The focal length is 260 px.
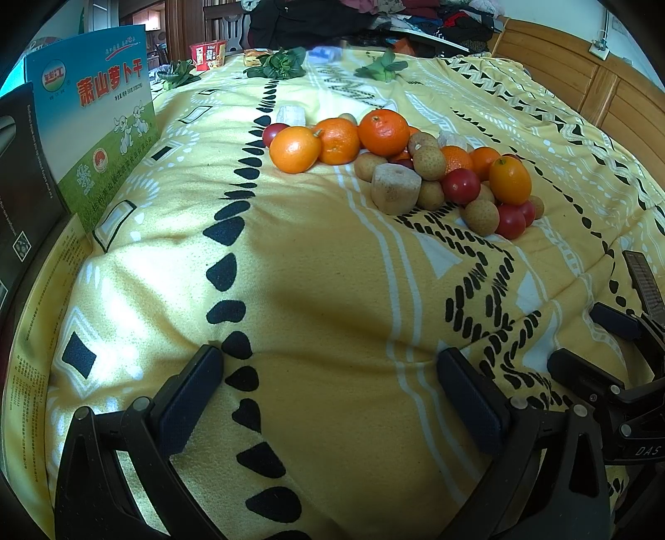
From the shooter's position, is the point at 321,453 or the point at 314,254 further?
the point at 314,254

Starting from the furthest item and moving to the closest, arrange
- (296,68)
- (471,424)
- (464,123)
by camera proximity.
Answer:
(296,68)
(464,123)
(471,424)

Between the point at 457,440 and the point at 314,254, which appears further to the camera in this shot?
the point at 314,254

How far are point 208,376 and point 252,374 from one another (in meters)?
0.016

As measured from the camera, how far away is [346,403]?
3.09 inches

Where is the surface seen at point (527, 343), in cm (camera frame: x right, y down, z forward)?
(9.4, 3.2, 9.4)

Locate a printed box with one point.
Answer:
[97, 133]

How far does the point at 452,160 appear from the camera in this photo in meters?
0.164

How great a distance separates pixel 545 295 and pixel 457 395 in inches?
3.78

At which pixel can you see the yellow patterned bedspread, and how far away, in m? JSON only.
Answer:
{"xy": [315, 290], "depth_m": 0.096}

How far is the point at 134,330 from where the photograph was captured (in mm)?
81

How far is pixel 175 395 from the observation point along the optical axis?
0.198 feet

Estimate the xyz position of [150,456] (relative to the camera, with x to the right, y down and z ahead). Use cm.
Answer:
(-4.3, 4.3, 3.8)

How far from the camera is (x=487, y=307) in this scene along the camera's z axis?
10.1 centimetres

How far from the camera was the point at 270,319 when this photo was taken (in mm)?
91

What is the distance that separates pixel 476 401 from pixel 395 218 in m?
0.115

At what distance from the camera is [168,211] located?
11.1 centimetres

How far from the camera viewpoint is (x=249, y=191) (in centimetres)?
14.1

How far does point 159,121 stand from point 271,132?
213mm
